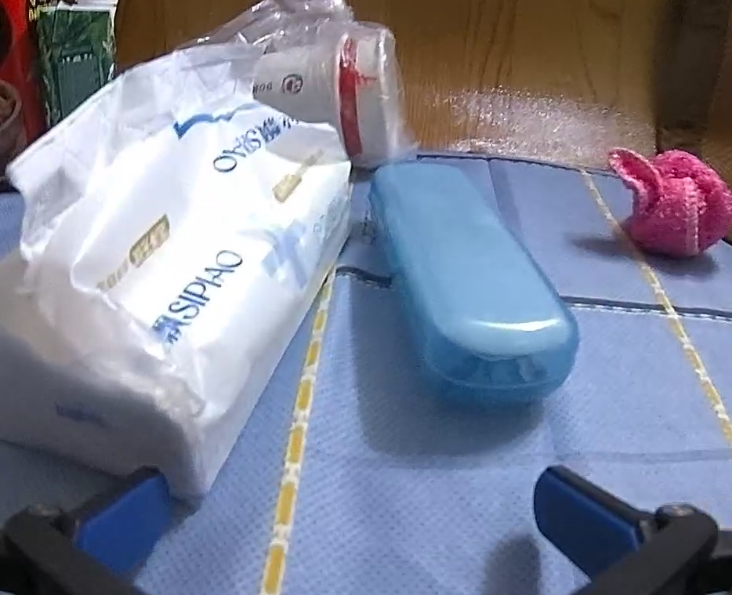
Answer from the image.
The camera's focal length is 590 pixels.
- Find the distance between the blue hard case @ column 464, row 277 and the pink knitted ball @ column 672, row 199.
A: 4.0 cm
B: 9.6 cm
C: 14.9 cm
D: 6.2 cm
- C
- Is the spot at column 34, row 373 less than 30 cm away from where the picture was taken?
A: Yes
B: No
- A
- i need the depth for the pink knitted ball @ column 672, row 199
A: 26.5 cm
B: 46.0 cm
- A
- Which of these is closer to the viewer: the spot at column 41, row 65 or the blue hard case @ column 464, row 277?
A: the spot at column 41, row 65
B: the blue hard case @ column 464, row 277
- B
